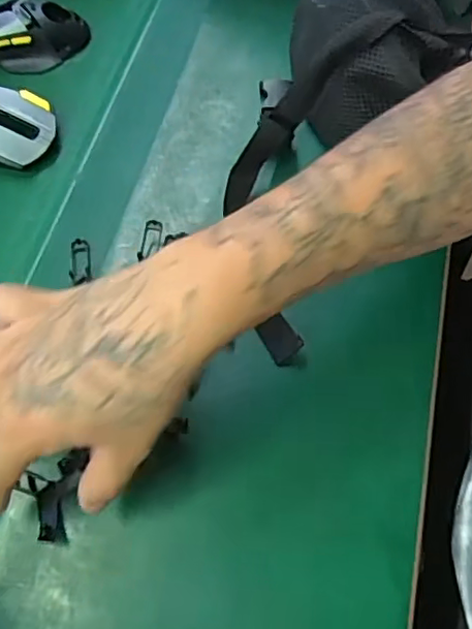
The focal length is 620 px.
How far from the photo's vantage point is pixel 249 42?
54.9 cm

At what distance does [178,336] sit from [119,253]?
19.0 centimetres

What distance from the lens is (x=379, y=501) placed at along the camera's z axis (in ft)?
1.305

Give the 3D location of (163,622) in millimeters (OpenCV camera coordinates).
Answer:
(-39, 170, 372)

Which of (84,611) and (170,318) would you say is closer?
(170,318)

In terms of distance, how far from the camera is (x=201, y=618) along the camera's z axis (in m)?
0.371

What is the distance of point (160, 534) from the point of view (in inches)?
15.49

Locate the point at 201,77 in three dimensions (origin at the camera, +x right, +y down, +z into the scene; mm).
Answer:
(-30, -209, 529)

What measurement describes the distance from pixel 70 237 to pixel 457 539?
1.157ft

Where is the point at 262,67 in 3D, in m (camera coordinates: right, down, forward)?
(0.024, -0.222, 0.533)

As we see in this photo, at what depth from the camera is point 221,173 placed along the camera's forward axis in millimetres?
489

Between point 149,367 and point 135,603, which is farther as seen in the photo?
point 135,603

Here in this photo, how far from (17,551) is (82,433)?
132mm

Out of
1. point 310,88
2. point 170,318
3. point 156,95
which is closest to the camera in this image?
point 170,318

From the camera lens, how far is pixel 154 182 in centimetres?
48.8

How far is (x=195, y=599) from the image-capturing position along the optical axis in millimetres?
374

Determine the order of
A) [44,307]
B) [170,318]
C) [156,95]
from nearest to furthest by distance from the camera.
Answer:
[170,318] < [44,307] < [156,95]

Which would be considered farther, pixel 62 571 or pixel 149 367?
pixel 62 571

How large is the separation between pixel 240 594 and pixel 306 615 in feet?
0.128

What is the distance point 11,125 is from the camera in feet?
1.611

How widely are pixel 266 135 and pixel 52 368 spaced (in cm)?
25.3

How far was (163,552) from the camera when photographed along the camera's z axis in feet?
1.271

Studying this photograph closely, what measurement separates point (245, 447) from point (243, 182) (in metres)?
0.201
